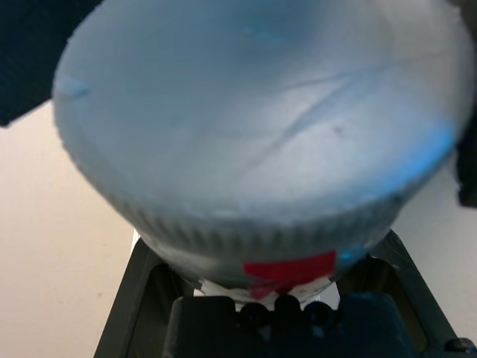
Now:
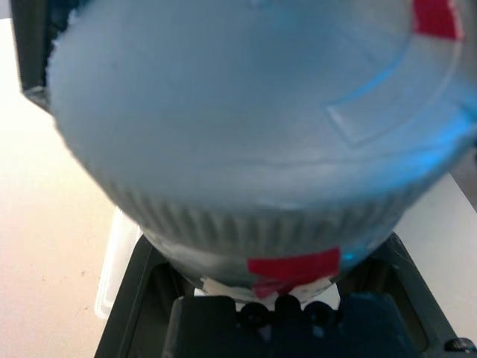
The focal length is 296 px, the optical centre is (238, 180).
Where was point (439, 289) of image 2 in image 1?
[437, 289]
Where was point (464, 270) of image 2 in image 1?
[462, 270]
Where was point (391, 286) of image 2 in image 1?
on the gripper
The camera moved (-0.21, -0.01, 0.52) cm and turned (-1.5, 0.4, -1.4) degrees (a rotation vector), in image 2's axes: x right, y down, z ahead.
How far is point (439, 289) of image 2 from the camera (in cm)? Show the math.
In image 1: (437, 289)
Lens distortion: small
Without the rotation = (437, 289) rotated by (1.5, -0.4, 1.4) degrees = (430, 285)
Parallax in x = 430 − 439 = -9 px, too small to triangulate
Depth ≈ 17.6 cm
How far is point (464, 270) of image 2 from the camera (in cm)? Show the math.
In image 1: (462, 270)
Lens distortion: small
Without the rotation = (462, 270) rotated by (1.5, -0.4, 1.4) degrees = (455, 266)
Parallax in x = 455 − 464 = -9 px, too small to triangulate
Depth ≈ 18.2 cm
